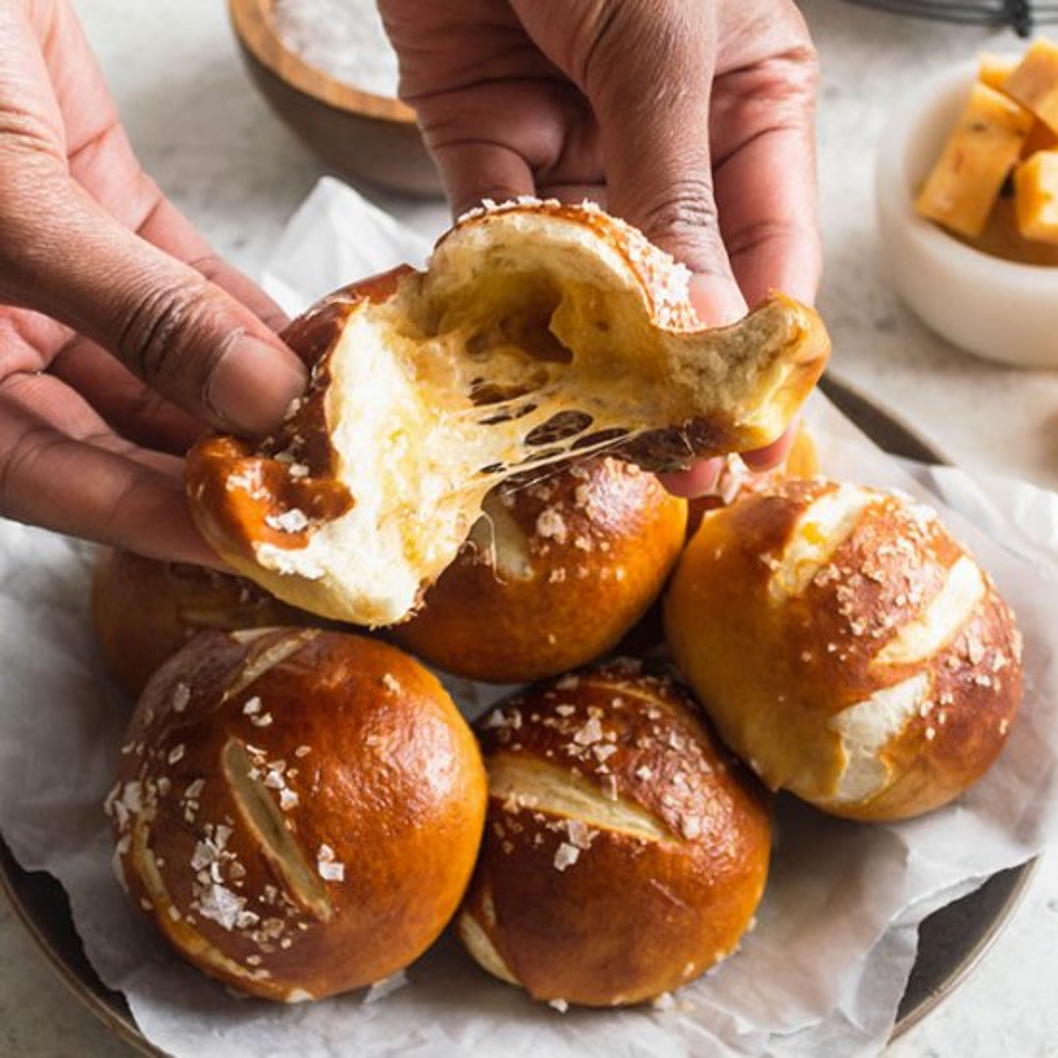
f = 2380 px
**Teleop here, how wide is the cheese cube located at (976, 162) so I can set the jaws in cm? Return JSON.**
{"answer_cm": 1.5}

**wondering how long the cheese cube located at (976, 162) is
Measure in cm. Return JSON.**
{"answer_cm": 3.2}

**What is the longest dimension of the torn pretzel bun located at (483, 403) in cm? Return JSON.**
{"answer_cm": 10.3}

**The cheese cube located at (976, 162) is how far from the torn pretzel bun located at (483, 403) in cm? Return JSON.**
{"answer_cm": 18.7}

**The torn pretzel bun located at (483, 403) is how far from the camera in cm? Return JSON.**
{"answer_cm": 40.0}

